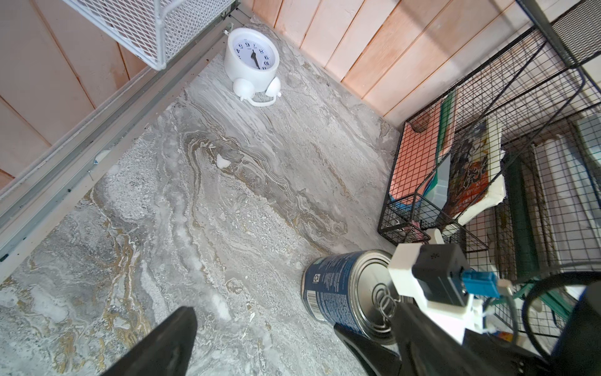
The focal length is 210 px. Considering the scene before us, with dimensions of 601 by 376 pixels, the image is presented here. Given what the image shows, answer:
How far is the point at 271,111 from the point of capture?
370mm

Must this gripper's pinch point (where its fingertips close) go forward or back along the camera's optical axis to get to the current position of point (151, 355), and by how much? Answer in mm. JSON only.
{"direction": "back", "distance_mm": 25}

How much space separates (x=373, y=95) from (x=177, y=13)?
451 mm

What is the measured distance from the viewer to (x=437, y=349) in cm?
6.9

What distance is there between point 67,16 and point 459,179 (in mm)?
624

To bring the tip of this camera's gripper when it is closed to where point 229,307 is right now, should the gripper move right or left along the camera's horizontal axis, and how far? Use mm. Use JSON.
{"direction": "left", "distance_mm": 79}

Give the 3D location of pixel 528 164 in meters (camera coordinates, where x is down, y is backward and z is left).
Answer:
(-0.052, -0.420, -0.468)

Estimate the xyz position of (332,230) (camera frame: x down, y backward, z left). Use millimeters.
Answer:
(59, -346, -61)

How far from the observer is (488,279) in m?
0.140

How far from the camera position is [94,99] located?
0.289m

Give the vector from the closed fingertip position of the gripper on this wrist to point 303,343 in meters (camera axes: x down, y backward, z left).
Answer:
(0.135, -0.181, -0.011)

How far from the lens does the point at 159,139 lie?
28.0 cm

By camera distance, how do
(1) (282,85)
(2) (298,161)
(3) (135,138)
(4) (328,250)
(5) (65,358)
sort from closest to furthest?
(5) (65,358), (3) (135,138), (4) (328,250), (2) (298,161), (1) (282,85)

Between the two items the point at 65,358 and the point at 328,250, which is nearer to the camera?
the point at 65,358

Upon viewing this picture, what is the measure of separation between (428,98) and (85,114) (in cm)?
61.4

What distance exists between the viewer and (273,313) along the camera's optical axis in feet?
0.894

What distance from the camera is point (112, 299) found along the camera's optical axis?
0.214 meters

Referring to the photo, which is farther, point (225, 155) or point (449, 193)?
point (449, 193)

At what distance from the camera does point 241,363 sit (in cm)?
24.2

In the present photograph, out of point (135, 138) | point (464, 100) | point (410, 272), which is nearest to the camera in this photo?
point (410, 272)

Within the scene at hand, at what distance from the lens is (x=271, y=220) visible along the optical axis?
310 millimetres

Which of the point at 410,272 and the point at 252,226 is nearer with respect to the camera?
the point at 410,272

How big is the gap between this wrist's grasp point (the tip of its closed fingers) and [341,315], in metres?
0.149

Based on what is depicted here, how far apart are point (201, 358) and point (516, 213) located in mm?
566

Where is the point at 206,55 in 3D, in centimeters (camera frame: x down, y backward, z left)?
(-21.7, -35.7, 15.0)

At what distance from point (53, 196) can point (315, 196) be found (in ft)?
1.059

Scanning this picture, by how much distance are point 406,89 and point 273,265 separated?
1.478ft
